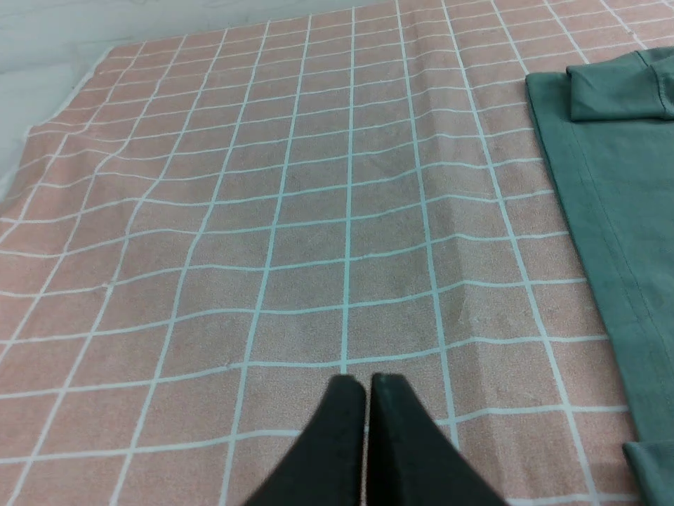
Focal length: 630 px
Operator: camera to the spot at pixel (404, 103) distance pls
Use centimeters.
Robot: From where the picture was taken, the spot at pixel (404, 103) is about 50.4cm away.
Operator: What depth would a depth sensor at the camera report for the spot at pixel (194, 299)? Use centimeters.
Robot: Along the camera's viewing axis, the spot at pixel (194, 299) is 35.8cm out.
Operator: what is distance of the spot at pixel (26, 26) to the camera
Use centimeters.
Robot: From where the picture was taken, the spot at pixel (26, 26) is about 75.8cm away.
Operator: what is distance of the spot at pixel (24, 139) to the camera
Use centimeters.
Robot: The distance between the lens and the spot at pixel (24, 139) is 56.6cm.
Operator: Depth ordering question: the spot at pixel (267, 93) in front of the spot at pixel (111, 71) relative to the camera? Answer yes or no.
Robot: yes
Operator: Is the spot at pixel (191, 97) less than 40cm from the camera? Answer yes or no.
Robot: no
